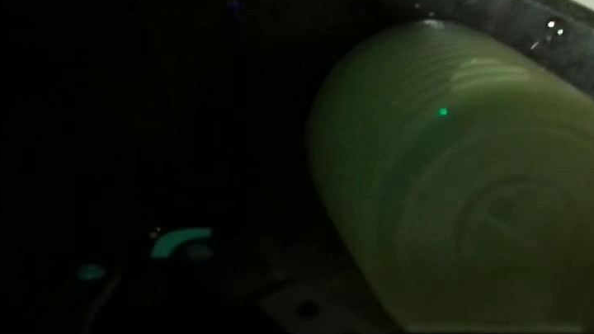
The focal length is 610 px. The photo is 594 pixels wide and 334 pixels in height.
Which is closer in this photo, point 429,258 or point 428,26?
point 429,258

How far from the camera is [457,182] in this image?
117 mm

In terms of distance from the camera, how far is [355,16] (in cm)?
18.3

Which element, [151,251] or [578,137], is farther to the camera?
[151,251]

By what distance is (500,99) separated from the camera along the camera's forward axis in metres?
0.117

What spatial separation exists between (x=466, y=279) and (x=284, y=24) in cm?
9.9

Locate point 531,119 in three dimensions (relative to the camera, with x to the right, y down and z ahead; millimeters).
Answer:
(45, -9, 116)

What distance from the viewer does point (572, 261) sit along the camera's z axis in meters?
0.121

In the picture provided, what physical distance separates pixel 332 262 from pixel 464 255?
8.7 centimetres

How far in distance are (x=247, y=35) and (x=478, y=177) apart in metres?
0.095

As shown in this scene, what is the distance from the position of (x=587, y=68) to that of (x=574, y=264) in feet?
0.300

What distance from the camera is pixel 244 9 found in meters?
0.183

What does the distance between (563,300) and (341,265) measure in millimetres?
90

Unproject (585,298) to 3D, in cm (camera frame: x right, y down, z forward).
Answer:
(5.8, 2.6, 12.3)

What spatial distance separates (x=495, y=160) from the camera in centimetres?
11.6

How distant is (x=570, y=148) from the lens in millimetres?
116

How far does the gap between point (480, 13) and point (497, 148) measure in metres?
0.083

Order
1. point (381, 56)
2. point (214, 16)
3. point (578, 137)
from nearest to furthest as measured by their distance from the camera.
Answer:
1. point (578, 137)
2. point (381, 56)
3. point (214, 16)

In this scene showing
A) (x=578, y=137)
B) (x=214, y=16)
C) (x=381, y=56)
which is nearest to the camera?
(x=578, y=137)

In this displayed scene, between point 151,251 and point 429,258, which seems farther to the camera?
point 151,251

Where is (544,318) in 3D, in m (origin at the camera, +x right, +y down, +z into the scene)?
(0.050, 0.031, 0.124)

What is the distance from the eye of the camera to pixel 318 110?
18.1cm

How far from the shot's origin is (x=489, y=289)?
0.122 meters
